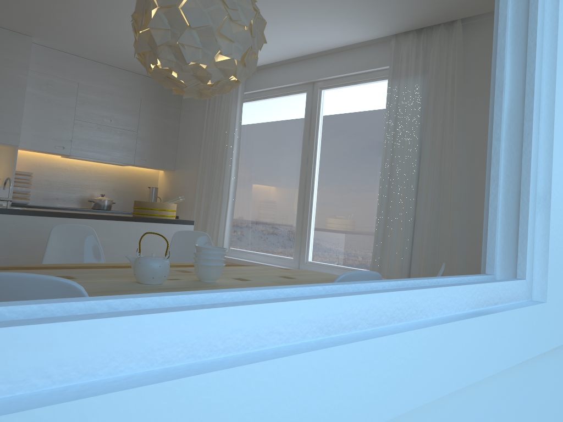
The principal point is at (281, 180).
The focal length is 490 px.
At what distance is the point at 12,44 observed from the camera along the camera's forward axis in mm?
4943

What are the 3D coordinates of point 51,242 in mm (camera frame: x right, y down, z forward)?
(-1319, 358, 2797)

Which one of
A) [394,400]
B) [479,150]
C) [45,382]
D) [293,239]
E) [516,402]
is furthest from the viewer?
[293,239]

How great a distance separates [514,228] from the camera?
2.16 feet

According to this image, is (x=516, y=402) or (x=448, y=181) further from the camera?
(x=448, y=181)

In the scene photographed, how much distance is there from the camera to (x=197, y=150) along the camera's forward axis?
6.23 m

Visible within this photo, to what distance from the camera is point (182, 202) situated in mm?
6334

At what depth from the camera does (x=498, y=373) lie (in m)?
0.63

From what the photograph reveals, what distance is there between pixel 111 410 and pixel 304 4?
12.7ft

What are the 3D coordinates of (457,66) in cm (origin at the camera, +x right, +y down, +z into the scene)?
(137, -88, 379)

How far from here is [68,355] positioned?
0.22m

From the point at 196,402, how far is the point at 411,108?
4.00 metres

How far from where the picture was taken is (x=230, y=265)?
2.98 m

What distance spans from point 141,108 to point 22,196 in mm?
1743

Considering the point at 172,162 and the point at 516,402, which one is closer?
the point at 516,402

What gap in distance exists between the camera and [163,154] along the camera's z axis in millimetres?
6420

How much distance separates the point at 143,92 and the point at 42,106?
1269 millimetres

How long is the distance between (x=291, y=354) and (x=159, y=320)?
9 centimetres

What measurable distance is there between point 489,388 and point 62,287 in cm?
75

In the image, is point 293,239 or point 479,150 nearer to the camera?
point 479,150

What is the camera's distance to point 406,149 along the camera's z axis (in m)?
4.01

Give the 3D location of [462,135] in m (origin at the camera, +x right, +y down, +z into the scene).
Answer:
(1.38, -0.34, 3.72)

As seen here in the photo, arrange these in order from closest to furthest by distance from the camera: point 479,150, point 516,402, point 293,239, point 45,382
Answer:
point 45,382 → point 516,402 → point 479,150 → point 293,239
